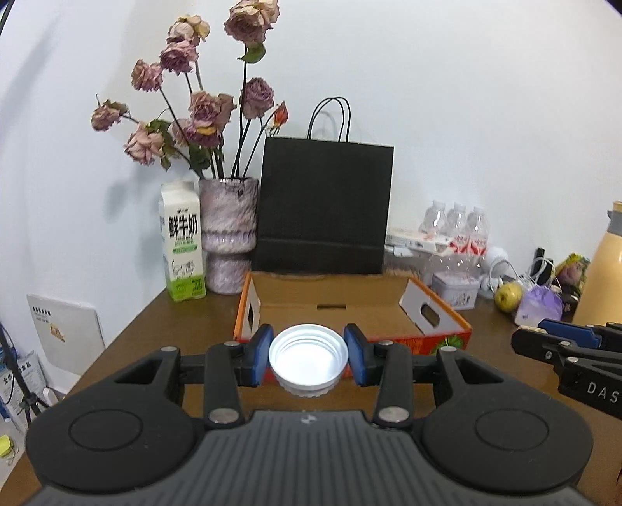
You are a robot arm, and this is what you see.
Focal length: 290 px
**Need depth of the spot at pixel [231, 71] from the camera. In m, please. Answer in a sentence.**
The camera is separated from the spot at pixel [231, 71] by 0.569 m.

**Depth estimate for the spot at pixel [477, 198], please. In m, please. Answer in a sentence.**
The distance from the camera to the spot at pixel [477, 198] is 0.663 m.

**What's the as-the-crow-flies distance from the spot at pixel [399, 377] to the spot at pixel [477, 198]? In m, please. Reply in plain English.**
Straight-line distance, the spot at pixel [399, 377] to the spot at pixel [477, 198]: 0.744 m.

**From this vantage point, how far off is the spot at pixel [401, 185]? In m, please. Answer in a sentence.**
The distance between the lens and the spot at pixel [401, 185] is 0.657 m.

**The spot at pixel [399, 377] and the spot at pixel [228, 285]: which one is nearer to the camera? Answer in a sentence.**
Of the spot at pixel [399, 377] and the spot at pixel [228, 285], nearest the camera position is the spot at pixel [399, 377].

**Is the spot at pixel [210, 109] more distant from the camera than 0.2 m? Yes or no?**
yes

**i need the depth for the spot at pixel [463, 198]
In m, please. Answer in a sentence.**
The spot at pixel [463, 198] lies at roughly 0.664 m from the camera.

